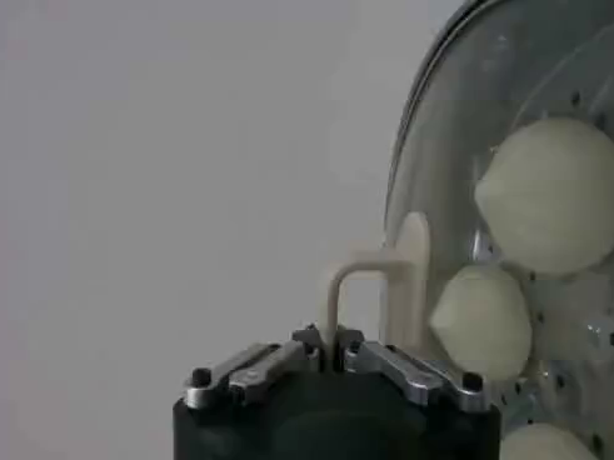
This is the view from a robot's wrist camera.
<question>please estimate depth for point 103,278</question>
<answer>490 mm</answer>
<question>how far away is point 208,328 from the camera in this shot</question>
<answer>516 mm</answer>
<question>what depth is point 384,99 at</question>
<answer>466 mm</answer>
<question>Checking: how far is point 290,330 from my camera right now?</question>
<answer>528 mm</answer>
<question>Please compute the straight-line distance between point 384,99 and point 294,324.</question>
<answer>293 mm</answer>
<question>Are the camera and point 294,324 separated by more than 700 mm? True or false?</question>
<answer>false</answer>
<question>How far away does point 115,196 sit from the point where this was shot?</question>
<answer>467 mm</answer>
